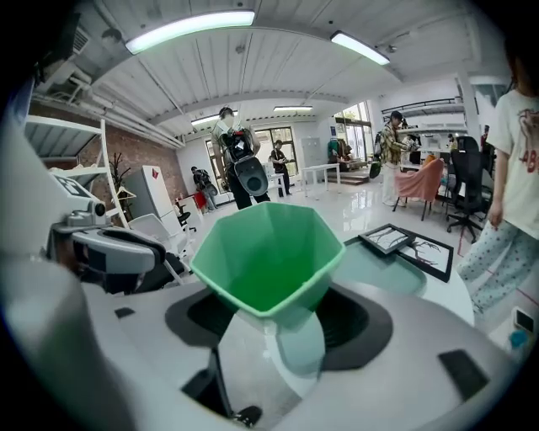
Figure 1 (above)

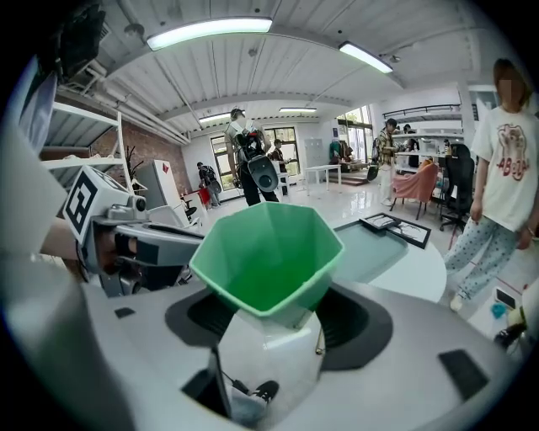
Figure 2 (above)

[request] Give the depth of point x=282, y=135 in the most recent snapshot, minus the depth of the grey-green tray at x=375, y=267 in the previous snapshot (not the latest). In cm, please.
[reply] 423 cm
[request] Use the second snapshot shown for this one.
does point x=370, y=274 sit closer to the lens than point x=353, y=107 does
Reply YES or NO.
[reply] YES
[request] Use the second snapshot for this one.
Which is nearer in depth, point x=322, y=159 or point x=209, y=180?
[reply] Point x=209, y=180
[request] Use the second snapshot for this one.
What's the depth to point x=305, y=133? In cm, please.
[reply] 445 cm
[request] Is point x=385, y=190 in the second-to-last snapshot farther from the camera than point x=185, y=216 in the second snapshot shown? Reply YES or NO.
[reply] NO
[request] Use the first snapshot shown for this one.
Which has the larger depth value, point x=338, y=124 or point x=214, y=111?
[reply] Point x=338, y=124
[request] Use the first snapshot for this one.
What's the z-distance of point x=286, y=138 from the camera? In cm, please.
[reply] 448 cm
